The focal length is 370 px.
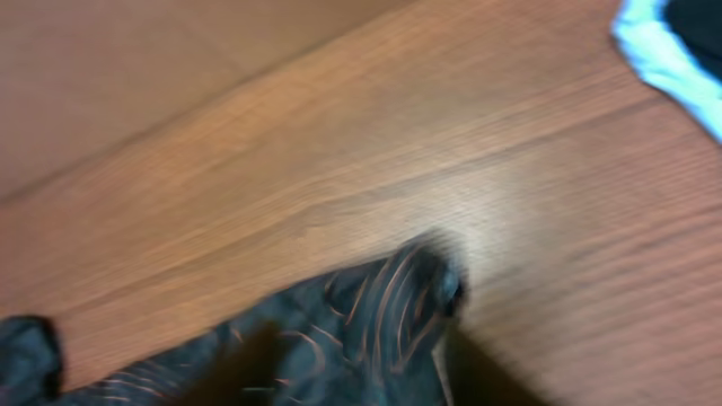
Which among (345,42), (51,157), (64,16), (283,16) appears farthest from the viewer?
(51,157)

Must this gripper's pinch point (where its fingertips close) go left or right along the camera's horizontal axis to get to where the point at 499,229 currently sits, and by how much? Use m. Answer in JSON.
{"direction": "right", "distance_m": 0.108}

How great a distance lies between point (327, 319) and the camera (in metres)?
0.30

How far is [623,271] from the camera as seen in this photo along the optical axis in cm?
24.8

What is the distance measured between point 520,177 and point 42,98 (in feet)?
1.37

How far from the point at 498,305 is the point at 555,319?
0.04 m

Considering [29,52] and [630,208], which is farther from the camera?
[29,52]

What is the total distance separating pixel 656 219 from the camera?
24.8 centimetres

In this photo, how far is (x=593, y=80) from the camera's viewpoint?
27.7 cm

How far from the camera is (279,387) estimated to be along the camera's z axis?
307 millimetres

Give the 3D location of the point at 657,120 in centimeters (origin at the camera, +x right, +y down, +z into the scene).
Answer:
(21.4, -5.8, 25.9)

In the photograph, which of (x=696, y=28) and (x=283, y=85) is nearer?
(x=696, y=28)

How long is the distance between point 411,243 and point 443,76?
147 millimetres

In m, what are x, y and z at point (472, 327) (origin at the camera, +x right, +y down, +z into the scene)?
(0.085, 0.093, 0.269)

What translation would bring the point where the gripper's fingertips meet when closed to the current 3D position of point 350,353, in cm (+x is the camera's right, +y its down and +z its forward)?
(-0.6, 8.7, 19.8)

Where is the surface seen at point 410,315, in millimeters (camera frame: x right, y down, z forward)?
(40, 87, 279)

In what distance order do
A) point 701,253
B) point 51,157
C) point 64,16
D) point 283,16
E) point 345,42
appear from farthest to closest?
point 51,157, point 345,42, point 283,16, point 64,16, point 701,253

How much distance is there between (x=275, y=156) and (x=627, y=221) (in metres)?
0.29

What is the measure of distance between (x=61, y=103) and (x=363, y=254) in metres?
0.31

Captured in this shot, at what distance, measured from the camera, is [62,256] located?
41.0 cm

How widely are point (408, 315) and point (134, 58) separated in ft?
1.04

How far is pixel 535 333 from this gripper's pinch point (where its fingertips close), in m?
0.21

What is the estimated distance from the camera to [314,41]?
360 millimetres

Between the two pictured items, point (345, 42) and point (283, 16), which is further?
point (345, 42)

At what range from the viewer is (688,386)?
0.23 meters

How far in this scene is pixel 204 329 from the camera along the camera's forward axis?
33.7 centimetres

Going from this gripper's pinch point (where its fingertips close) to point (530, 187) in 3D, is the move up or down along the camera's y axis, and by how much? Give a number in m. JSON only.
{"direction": "up", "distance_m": 0.045}
